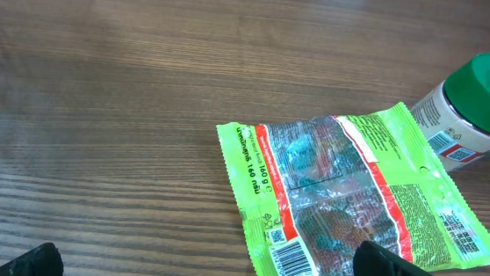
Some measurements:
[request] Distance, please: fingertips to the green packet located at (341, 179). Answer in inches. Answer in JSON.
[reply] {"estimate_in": 6.0}
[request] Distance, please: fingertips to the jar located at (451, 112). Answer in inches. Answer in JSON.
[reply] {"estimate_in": 9.2}
